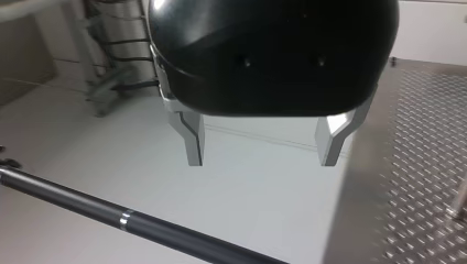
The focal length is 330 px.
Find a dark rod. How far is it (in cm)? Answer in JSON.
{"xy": [138, 223], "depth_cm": 44.0}
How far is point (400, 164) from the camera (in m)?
0.475
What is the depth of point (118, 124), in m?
1.864
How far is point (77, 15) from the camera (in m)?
1.693
